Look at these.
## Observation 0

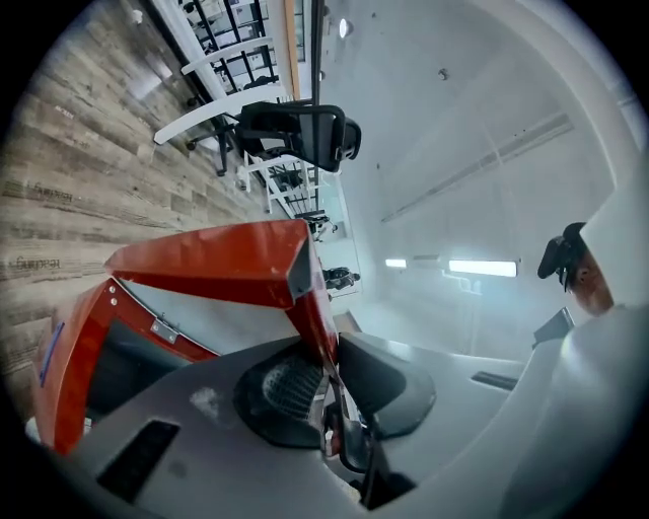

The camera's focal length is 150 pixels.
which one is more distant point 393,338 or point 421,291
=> That's point 421,291.
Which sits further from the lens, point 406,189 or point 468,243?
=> Point 406,189 lies farther out.
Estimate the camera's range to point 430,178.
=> Approximately 284 cm.
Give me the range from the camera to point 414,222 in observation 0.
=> The depth is 384 cm.
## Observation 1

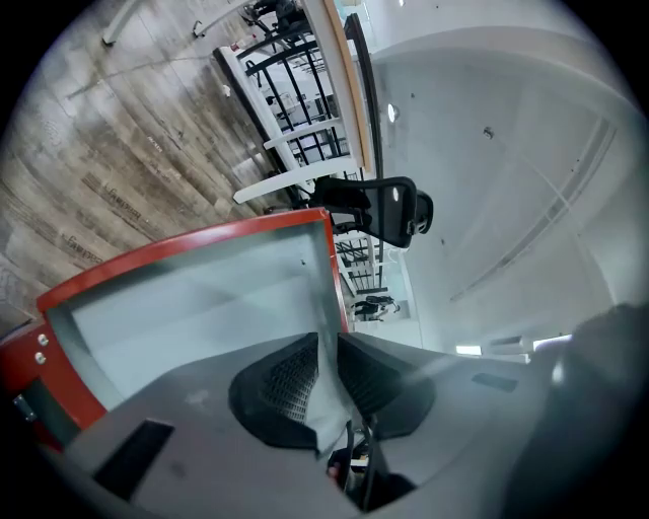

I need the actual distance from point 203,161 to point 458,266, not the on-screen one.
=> Close to 545 cm.
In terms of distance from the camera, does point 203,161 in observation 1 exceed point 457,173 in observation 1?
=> no
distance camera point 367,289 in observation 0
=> It's 529 cm away.
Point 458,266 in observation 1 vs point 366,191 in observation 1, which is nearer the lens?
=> Point 366,191 in observation 1 is the nearer one.
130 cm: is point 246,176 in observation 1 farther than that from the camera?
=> no
